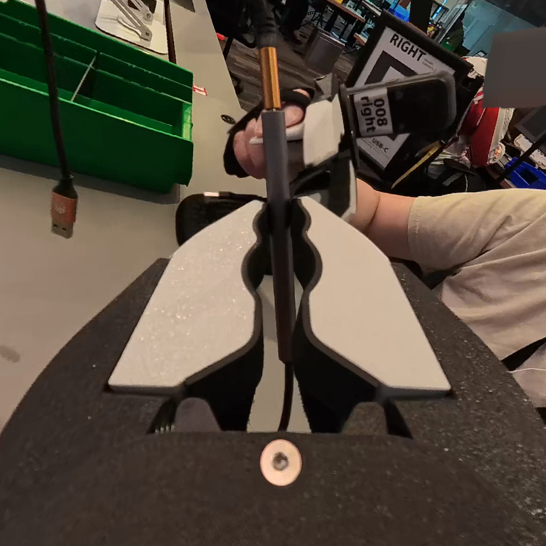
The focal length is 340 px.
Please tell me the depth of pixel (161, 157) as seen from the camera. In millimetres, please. Approximately 413 millimetres.
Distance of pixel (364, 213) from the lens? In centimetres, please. Approximately 49.0 centimetres.
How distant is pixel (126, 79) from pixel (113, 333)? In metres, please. Approximately 0.574 metres.
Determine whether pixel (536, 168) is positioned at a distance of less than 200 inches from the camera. Yes.
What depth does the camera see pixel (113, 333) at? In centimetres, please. Approximately 7.7 centimetres.
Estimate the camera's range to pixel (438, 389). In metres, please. Approximately 0.066 metres.
